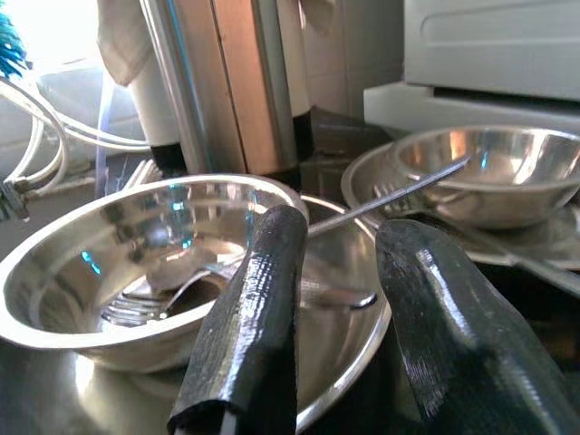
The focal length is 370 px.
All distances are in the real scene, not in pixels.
Compute the norm of the vector from the spot at pixel <153, 39> to the spot at pixel <271, 267>. Use a full sentence.
Answer:
From the spot at pixel <153, 39> to the spot at pixel <271, 267> it is 298 mm.
The spot at pixel <232, 127> closer than the spot at pixel <215, 312>? Answer yes or no.
Answer:
No
Who is nearer to the camera, the spot at pixel <284, 227> or the spot at pixel <232, 128>? Use a full sentence.
Answer:
Looking at the spot at pixel <284, 227> and the spot at pixel <232, 128>, what sits nearer the lens is the spot at pixel <284, 227>.
Say which is nearer to the lens: the spot at pixel <153, 39> or the spot at pixel <271, 267>. Use a full sentence.
Answer:
In the comparison between the spot at pixel <153, 39> and the spot at pixel <271, 267>, the closer to the camera is the spot at pixel <271, 267>.
